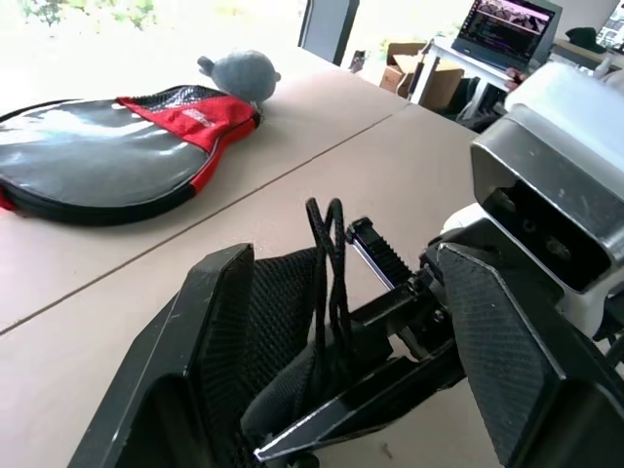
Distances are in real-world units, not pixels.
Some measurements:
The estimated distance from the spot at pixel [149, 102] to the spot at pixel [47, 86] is 106mm.
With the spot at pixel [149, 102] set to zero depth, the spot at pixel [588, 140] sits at -319mm.
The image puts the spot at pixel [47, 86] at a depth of 400mm.
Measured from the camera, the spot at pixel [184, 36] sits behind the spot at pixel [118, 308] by 375mm.
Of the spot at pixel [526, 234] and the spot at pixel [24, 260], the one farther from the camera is the spot at pixel [24, 260].
